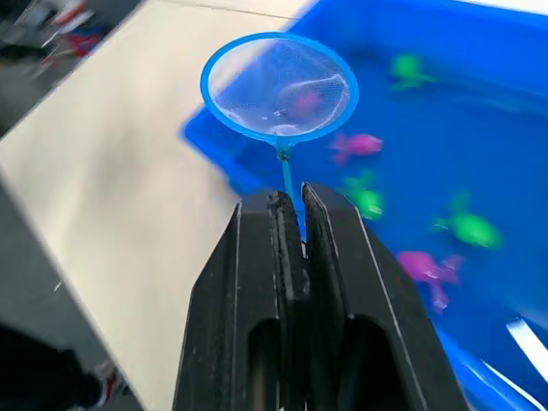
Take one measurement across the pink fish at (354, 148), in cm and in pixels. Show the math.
Real span ≈ 3.7 cm
Edge pixels: (334, 148), (380, 150)
Span in pixels = √((380 − 334)² + (150 − 148)²) = 46 px
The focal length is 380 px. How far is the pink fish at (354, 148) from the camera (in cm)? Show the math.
Distance from the camera = focal length × real span / span in pixels = 380 × 3.7 / 46 = 30.6 cm
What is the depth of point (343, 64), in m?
0.191
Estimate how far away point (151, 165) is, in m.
0.436
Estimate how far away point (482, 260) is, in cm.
21.7
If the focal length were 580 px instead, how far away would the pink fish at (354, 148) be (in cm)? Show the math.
Distance from the camera = focal length × real span / span in pixels = 580 × 3.7 / 46 = 46.7 cm
